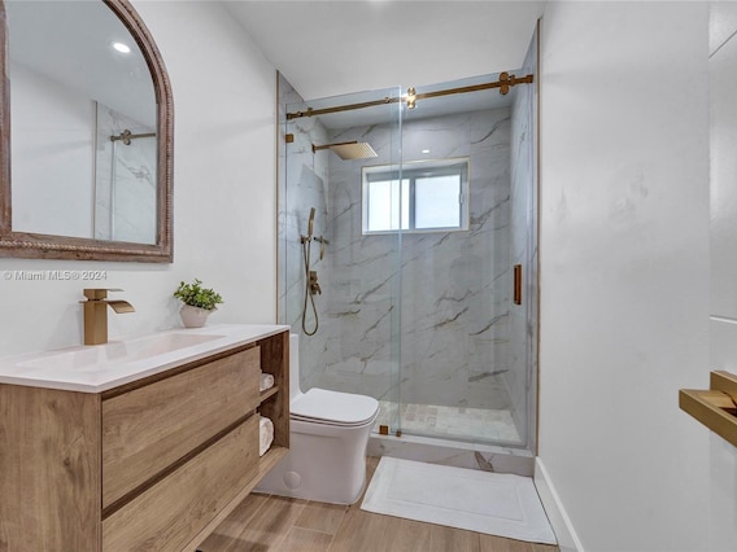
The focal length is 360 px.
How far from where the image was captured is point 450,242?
2957 millimetres

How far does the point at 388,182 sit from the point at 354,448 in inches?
77.0

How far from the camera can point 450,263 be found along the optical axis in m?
2.96

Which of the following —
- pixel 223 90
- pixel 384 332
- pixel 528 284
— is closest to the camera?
pixel 223 90

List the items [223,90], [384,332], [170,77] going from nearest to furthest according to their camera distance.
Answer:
[170,77] → [223,90] → [384,332]

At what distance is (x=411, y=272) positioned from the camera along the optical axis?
9.93 ft

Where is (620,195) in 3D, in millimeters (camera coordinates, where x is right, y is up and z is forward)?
(727, 234, 1059)

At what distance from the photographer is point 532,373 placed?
214 centimetres

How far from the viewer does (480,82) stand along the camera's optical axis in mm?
2611

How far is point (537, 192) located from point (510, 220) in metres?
0.76

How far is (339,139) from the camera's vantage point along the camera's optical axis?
114 inches

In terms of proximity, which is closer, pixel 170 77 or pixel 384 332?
pixel 170 77

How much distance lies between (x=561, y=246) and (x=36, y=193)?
6.35 ft

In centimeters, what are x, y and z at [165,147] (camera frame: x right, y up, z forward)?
(-83, 53, 143)

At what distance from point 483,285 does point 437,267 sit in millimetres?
385

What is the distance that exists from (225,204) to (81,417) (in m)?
1.31

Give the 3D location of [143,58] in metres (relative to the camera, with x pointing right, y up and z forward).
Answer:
(-0.87, 0.84, 1.34)

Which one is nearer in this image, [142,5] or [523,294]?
[142,5]

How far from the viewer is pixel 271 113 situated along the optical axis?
91.8 inches

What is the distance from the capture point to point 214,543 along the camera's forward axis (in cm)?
154

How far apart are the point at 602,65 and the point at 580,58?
0.86ft

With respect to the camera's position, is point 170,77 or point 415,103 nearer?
point 170,77

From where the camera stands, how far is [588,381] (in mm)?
1293
